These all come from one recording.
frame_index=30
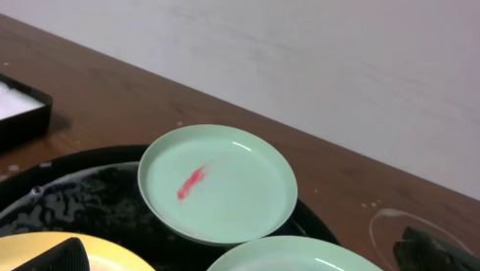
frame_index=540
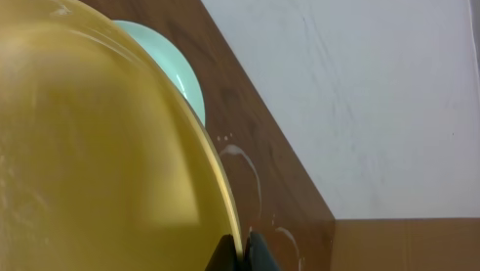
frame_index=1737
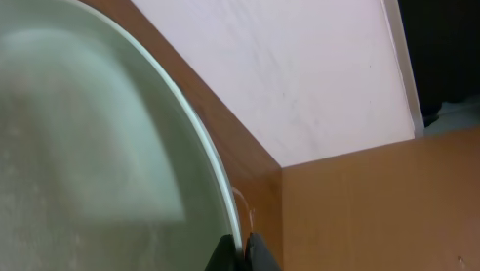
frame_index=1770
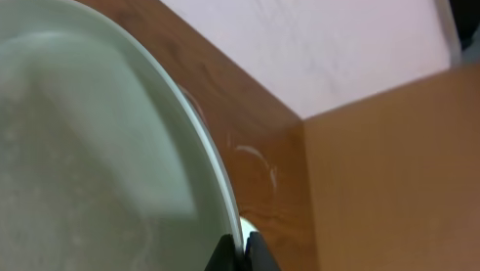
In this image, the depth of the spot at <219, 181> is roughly 0.095 m.
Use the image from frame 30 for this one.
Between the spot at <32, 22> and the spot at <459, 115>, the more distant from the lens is the spot at <32, 22>.
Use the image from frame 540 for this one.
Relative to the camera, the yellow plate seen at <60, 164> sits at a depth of 0.123 m.
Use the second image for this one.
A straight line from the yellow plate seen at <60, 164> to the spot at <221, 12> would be 0.476 m long.
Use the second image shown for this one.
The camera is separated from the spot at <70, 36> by 0.117 m.
